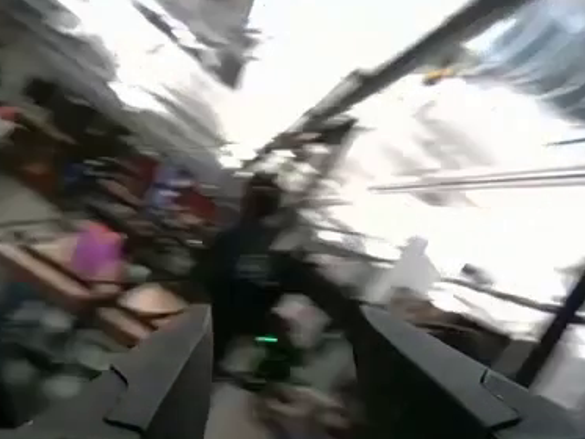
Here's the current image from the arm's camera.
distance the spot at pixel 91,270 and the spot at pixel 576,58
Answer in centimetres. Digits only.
223.6
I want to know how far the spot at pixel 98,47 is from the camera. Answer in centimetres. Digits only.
514.5
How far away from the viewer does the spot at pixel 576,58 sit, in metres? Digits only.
2.358
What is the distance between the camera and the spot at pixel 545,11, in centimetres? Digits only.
228.4
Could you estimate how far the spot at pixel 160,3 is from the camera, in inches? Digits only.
190.1
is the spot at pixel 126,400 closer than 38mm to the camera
No.
